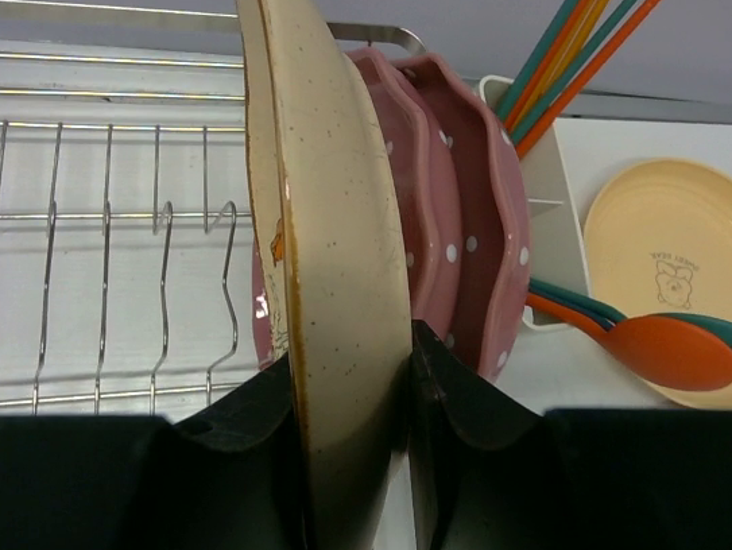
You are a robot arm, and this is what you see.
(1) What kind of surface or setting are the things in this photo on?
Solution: They are on a plain white surface, with a grey area behind it.
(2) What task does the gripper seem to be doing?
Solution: It seems to be putting a plate into a dish rack or taking one out.
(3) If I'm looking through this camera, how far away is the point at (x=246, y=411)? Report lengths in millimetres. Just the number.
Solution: 83
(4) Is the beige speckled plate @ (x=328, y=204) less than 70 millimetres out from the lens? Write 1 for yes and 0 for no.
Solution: 0
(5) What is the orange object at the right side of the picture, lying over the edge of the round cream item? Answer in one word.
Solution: Spoon
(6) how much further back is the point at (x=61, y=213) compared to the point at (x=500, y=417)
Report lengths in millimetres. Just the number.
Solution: 258
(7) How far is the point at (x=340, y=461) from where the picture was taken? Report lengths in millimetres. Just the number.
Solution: 95
